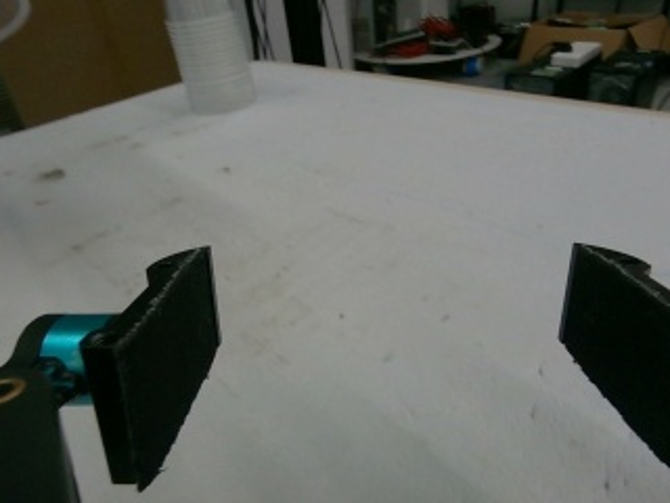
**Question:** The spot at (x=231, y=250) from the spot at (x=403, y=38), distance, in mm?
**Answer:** Roughly 2802mm.

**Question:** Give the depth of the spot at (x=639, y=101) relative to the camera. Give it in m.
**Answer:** Somewhere near 1.454m.

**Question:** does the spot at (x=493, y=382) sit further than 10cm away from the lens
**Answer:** Yes.

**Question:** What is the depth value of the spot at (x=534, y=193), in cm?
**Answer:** Around 26.6cm.

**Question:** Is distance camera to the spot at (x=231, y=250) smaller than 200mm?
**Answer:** No.

